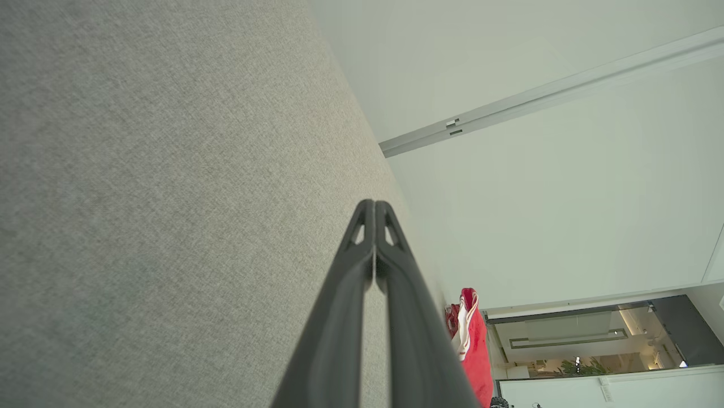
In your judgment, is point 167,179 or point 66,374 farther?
point 167,179

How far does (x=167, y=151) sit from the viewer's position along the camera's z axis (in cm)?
14.0

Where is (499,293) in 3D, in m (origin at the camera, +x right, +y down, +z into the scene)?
(0.585, 0.416, 1.144)

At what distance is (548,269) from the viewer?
3.312 feet

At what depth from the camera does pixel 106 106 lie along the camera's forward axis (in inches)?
4.74

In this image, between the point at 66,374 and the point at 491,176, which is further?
the point at 491,176

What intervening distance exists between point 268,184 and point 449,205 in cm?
80.5

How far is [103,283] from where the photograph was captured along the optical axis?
111 mm

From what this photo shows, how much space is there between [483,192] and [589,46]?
44.0 centimetres

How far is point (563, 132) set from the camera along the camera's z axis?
0.708 metres

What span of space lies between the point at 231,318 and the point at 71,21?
162 mm

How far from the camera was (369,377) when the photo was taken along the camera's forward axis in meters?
0.256

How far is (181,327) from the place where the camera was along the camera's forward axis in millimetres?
134

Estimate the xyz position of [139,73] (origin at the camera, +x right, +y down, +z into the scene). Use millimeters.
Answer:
(-111, -61, 135)

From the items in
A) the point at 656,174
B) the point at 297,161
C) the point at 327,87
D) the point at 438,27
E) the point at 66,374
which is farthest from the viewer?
the point at 656,174

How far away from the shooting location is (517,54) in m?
0.615

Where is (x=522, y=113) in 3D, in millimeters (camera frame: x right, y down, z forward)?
(414, -207, 693)

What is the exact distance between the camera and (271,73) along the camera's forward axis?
0.227m

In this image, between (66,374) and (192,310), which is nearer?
(66,374)

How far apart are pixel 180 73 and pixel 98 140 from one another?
6.0cm

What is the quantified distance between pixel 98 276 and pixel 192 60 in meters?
0.125

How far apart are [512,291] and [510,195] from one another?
19.96 inches

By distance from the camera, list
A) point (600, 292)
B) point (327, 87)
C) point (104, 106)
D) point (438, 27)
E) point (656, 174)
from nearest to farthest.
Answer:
point (104, 106) < point (327, 87) < point (438, 27) < point (656, 174) < point (600, 292)
